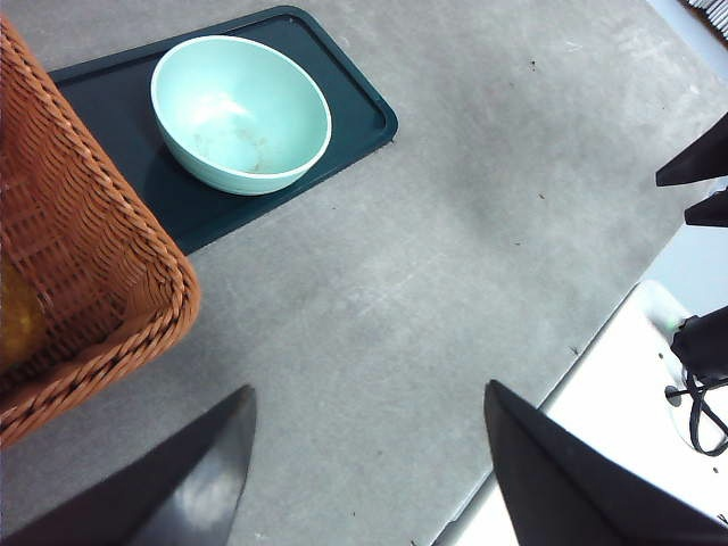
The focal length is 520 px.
<question>Suppose you stand behind the camera facing the same way. Which shoulder, left or right, is the bowl located at column 243, row 118 closer to?</question>
<answer>left</answer>
<question>Which side of the image has the bowl located at column 243, row 118 in it, right or left?</question>
<answer>left</answer>
